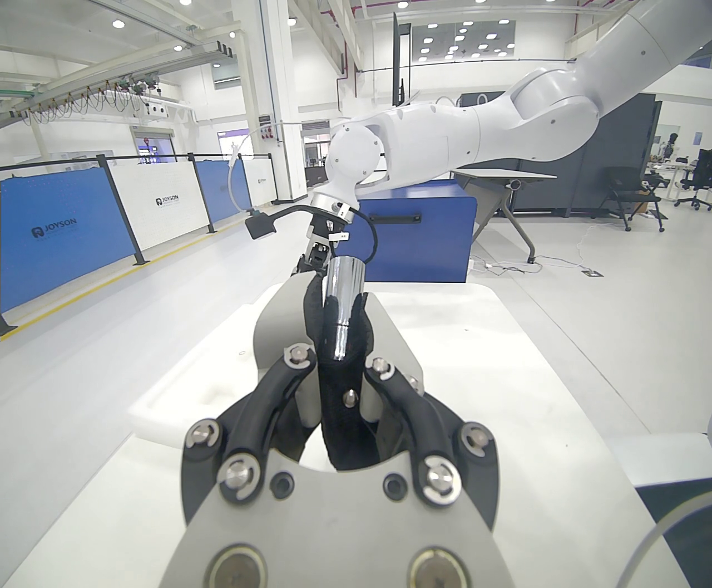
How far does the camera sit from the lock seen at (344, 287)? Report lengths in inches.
5.3
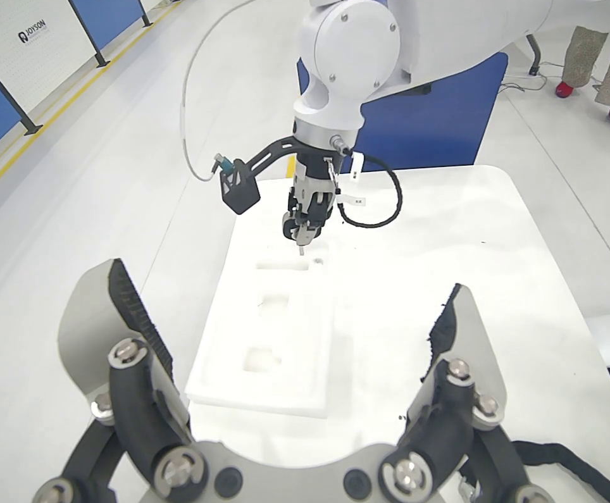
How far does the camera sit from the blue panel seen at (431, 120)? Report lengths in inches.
26.4
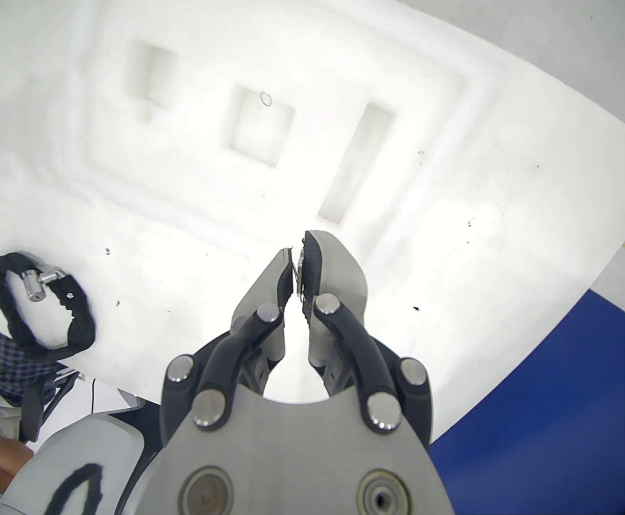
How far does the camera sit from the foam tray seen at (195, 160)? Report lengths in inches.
7.7
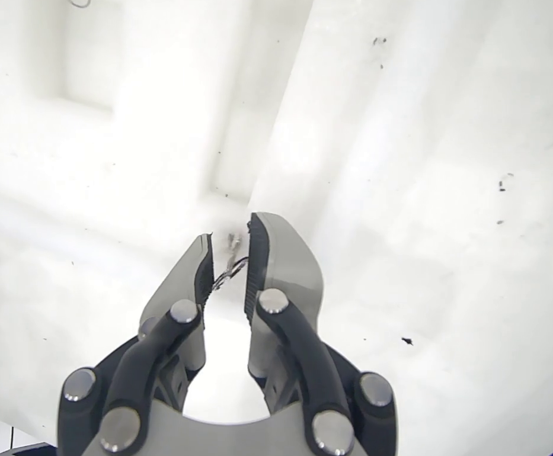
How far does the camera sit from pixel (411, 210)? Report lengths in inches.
6.4
